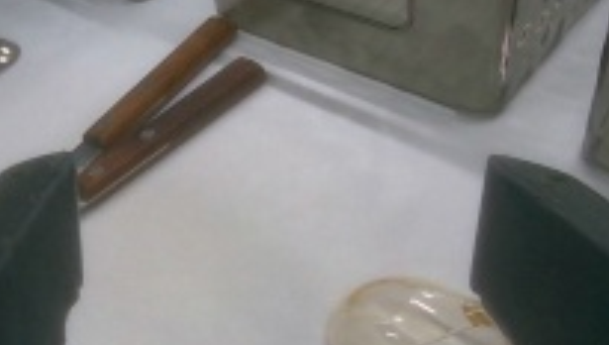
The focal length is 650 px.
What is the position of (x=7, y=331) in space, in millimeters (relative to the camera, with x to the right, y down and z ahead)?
(-32, 17, 66)

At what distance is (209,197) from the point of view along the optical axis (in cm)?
24.5

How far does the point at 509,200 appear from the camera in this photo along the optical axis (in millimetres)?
95

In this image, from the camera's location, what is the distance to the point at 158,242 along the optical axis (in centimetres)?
23.3

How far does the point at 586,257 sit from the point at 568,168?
17.0 cm

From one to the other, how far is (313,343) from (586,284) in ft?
0.424

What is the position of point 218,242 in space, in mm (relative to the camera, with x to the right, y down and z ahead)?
(-31, 25, 230)

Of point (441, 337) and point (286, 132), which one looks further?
point (286, 132)

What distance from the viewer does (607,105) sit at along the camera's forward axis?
21.6cm

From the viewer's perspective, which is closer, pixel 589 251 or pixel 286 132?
pixel 589 251

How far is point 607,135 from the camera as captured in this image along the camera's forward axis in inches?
8.79

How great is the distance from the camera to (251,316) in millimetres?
208

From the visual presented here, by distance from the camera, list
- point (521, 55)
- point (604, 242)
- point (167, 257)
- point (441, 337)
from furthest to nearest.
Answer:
point (521, 55)
point (167, 257)
point (441, 337)
point (604, 242)

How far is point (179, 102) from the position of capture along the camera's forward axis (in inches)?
10.68

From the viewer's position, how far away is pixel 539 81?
0.272 m

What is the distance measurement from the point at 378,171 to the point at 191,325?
0.295 ft

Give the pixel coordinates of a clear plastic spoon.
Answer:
(399, 328)

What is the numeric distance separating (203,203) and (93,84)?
0.105m
